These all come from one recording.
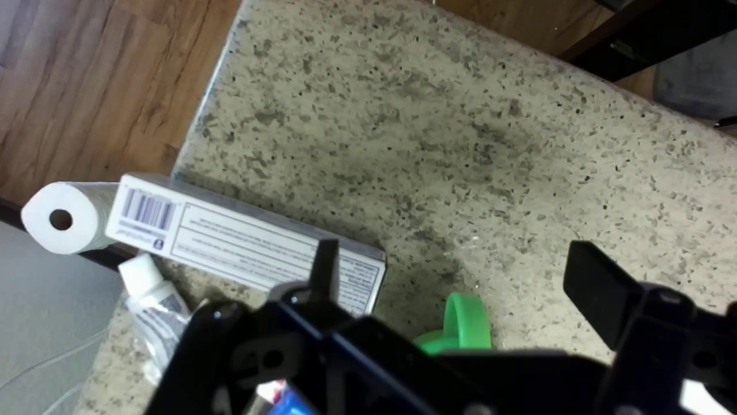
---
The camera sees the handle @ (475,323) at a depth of 0.184 m.
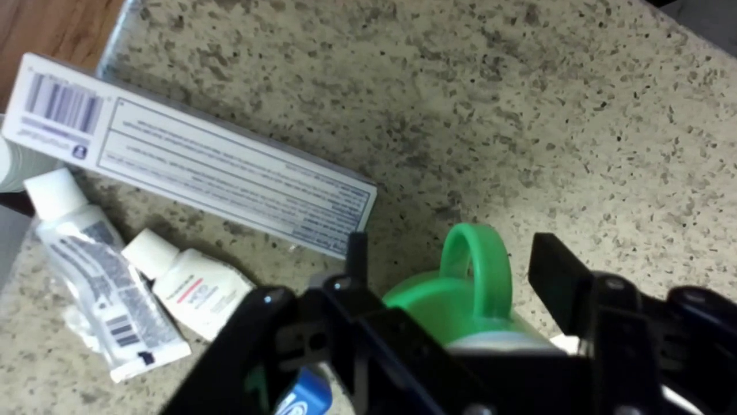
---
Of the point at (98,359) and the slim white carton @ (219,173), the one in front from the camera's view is the slim white carton @ (219,173).
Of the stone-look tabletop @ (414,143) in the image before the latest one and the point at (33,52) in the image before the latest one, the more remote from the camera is the point at (33,52) in the image before the latest one.
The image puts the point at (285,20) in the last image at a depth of 0.188 m.
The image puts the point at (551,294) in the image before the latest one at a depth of 0.243 m.
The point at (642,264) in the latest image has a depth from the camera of 0.224 m.
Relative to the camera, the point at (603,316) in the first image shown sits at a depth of 0.135 m.
